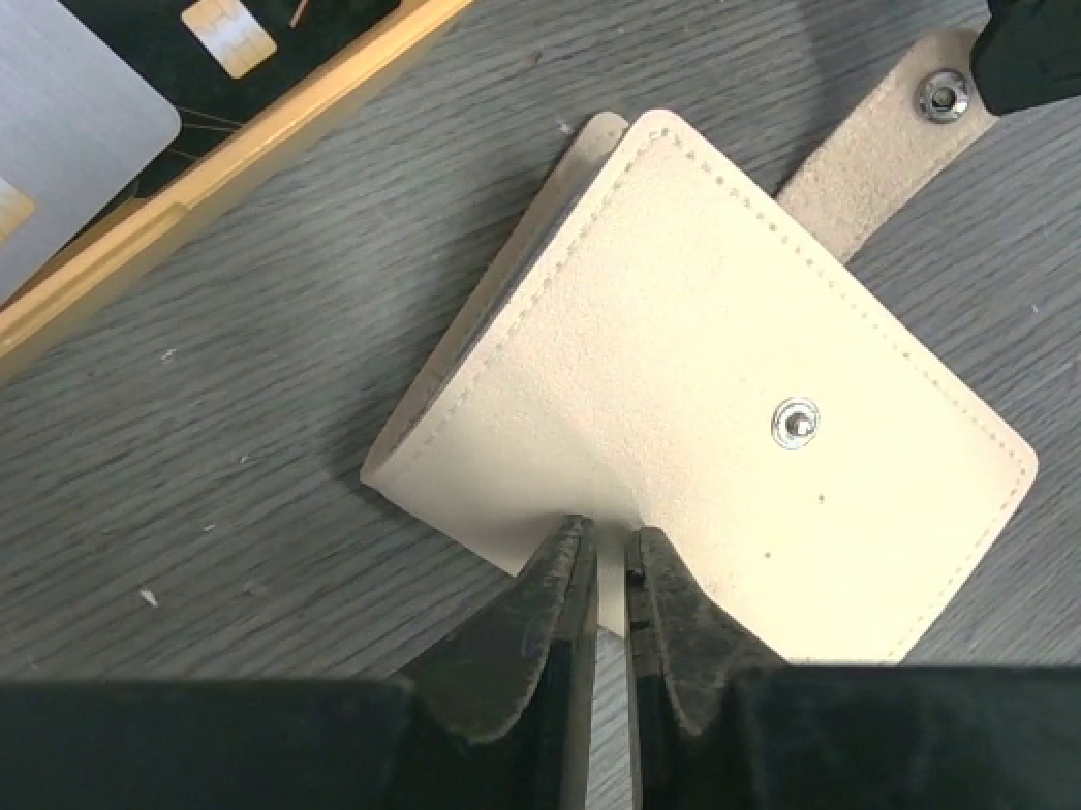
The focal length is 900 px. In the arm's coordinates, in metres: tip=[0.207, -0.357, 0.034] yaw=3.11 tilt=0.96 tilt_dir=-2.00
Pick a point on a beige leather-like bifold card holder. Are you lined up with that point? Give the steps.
Beige leather-like bifold card holder: at (674, 383)
Spot straight below the gripper: (559, 529)
Error right in the image ~ 0.007 m
Error up in the image ~ 0.026 m
Image right, in the arm's axes = (cos(yaw), sin(yaw)) = (cos(3.11), sin(3.11)) = (-1.000, 0.032)
Image up, in the arm's axes = (-sin(yaw), cos(yaw)) = (-0.032, -1.000)
Move = error right * image right + error up * image up = 0.007 * (-1.000, 0.032) + 0.026 * (-0.032, -1.000) = (-0.008, -0.026) m
Target = tip + move = (0.207, -0.357) + (-0.008, -0.026) = (0.199, -0.383) m
Distance to move = sqrt((-0.008)**2 + (-0.026)**2) = 0.027 m
Lined up (within 0.02 m)? 0.027 >= 0.02, so no
